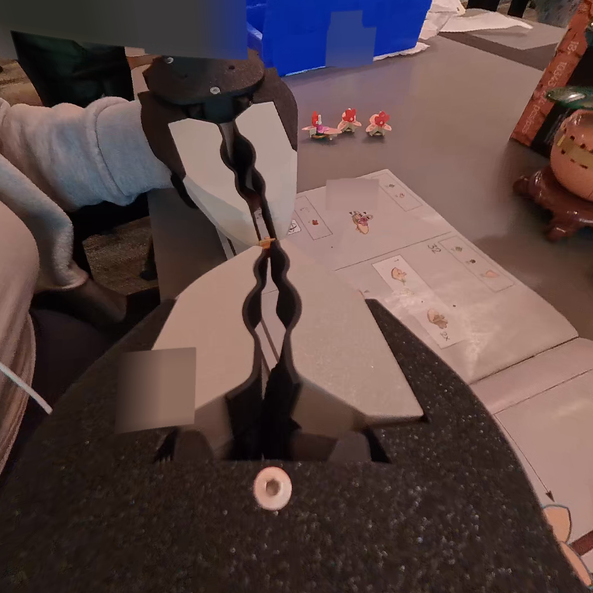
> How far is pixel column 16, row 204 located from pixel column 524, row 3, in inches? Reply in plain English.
Measured in 3D, the distance from pixel column 16, row 204 to pixel column 524, row 3 is 106.2 inches.
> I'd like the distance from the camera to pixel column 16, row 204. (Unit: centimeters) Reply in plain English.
Pixel column 16, row 204 sits 23.7 centimeters from the camera.
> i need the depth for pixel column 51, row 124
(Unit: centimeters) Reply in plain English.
Pixel column 51, row 124 appears at a camera distance of 25.6 centimeters.
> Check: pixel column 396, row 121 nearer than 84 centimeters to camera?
Yes.
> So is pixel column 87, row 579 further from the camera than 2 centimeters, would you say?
Yes.
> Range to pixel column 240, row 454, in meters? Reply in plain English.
From the lens, pixel column 240, row 454 is about 0.160 meters away.
